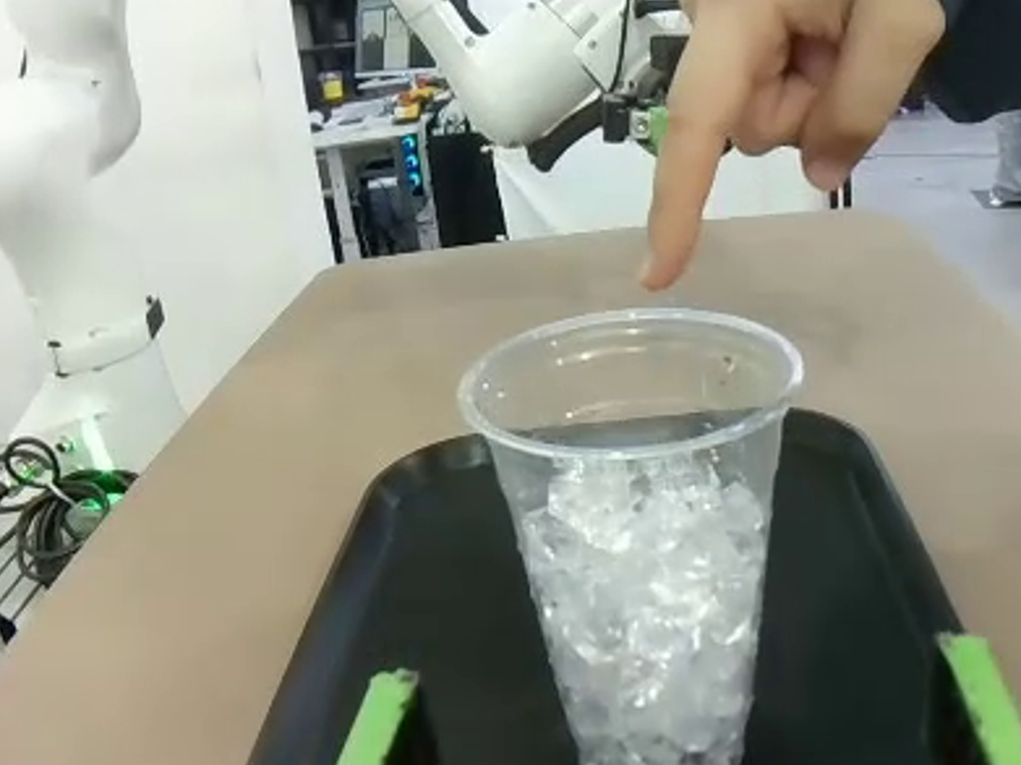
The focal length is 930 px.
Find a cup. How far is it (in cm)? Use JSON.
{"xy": [620, 567], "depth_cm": 23.7}
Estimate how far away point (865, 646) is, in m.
0.348
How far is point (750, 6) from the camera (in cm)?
25.5
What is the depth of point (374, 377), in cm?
65.2
